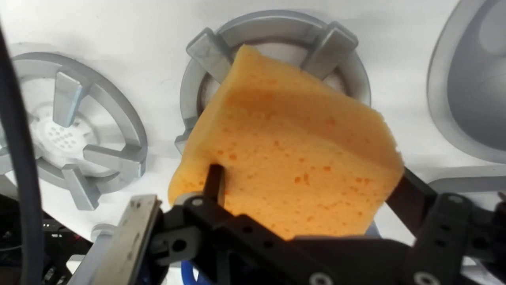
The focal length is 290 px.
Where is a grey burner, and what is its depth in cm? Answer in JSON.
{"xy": [80, 82], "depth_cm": 19.0}
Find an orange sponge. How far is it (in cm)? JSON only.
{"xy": [301, 143], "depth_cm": 13.6}
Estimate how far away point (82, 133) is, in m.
0.23
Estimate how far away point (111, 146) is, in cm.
24.1
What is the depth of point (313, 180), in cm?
14.4
